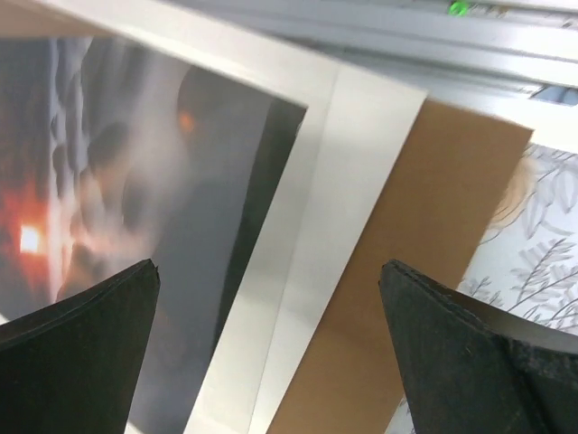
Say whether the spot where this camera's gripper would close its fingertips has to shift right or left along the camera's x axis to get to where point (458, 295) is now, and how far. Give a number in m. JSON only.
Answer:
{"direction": "right", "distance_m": 0.054}

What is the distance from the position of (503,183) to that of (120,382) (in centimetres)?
16.8

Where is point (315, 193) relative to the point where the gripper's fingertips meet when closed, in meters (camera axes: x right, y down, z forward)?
(0.022, -0.032, 0.056)

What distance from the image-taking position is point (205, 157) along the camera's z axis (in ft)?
0.737

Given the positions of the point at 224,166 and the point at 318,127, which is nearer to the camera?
the point at 318,127

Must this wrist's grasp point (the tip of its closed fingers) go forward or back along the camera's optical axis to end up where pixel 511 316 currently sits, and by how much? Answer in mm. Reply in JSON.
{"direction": "back", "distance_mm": 56}

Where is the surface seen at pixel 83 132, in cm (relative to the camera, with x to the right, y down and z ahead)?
(-13.9, -5.7, 25.8)

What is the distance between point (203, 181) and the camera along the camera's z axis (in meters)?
0.227

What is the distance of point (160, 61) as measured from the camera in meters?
0.228

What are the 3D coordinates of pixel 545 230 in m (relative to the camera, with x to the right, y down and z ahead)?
(0.110, 0.006, 0.171)

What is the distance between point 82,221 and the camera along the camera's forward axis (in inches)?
10.61

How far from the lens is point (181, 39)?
220mm

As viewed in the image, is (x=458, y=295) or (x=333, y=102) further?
(x=333, y=102)

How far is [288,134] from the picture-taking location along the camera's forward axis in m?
0.205

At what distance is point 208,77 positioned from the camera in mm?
217

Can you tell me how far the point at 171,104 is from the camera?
229 mm

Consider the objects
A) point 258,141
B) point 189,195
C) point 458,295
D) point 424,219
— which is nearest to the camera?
point 458,295

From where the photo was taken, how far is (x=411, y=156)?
0.186m

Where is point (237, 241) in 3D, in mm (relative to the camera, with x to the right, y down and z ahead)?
(-30, 14, 225)

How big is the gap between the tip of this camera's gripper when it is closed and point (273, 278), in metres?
0.073

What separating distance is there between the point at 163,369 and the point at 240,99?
0.603ft

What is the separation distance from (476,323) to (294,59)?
15.8 cm

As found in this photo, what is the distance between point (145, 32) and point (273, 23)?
76 millimetres

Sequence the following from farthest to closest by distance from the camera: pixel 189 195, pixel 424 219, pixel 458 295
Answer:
1. pixel 189 195
2. pixel 424 219
3. pixel 458 295

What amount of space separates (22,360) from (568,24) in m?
0.260

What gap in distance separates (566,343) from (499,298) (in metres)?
0.117

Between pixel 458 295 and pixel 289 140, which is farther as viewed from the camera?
pixel 289 140
